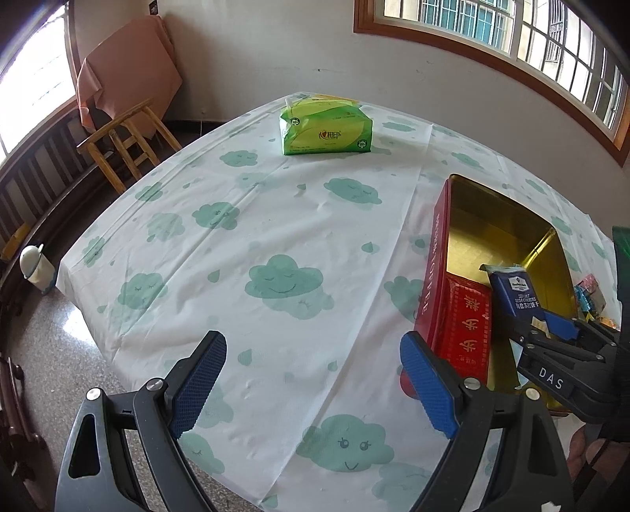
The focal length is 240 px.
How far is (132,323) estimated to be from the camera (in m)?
0.182

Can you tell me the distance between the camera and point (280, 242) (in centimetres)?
23.6

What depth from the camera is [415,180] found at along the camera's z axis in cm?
30.0

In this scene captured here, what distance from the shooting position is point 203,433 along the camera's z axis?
135 millimetres

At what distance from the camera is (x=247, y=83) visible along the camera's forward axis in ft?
4.007

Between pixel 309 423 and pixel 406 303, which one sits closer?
pixel 309 423

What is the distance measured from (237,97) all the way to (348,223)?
5.527 ft

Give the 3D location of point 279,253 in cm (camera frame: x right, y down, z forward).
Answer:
(-3.2, -1.3, 22.8)

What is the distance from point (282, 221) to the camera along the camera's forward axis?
0.827ft

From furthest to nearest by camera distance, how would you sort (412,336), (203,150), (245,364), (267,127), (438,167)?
(267,127)
(203,150)
(438,167)
(245,364)
(412,336)

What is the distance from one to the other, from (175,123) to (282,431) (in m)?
2.571

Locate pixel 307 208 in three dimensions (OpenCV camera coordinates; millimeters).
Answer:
(-7, -66, 263)

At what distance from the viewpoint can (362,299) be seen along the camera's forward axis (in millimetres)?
200

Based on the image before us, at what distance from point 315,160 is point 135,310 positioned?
0.295m

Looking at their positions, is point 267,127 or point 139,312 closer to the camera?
point 139,312

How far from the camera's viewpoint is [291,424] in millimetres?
144

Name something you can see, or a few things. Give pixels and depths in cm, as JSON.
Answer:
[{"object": "green tissue pack", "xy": [327, 126], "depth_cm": 30.3}, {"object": "cloud-print tablecloth", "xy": [275, 236], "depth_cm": 24.0}, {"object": "cracker packet", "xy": [516, 291], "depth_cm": 16.7}, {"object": "red packet", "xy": [468, 323], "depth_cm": 16.8}, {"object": "wooden chair", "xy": [122, 145], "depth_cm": 65.9}]

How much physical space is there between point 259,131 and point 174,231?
26.1 cm
